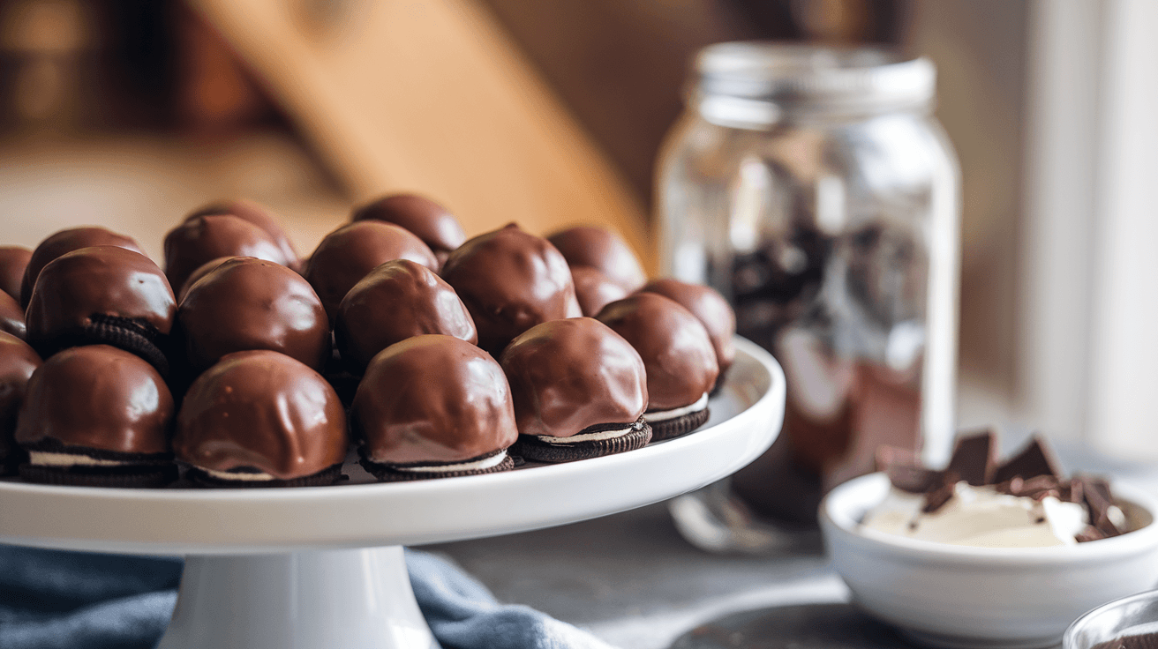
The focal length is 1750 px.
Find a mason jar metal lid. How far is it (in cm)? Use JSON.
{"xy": [811, 78], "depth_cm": 65.4}
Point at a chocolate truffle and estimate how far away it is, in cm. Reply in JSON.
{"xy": [260, 425], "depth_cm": 43.1}
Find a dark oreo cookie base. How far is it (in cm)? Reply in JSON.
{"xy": [263, 484], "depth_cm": 43.4}
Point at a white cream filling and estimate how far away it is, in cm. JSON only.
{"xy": [981, 519], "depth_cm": 54.6}
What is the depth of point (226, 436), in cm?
43.0
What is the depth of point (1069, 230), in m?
0.88
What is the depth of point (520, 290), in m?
0.49
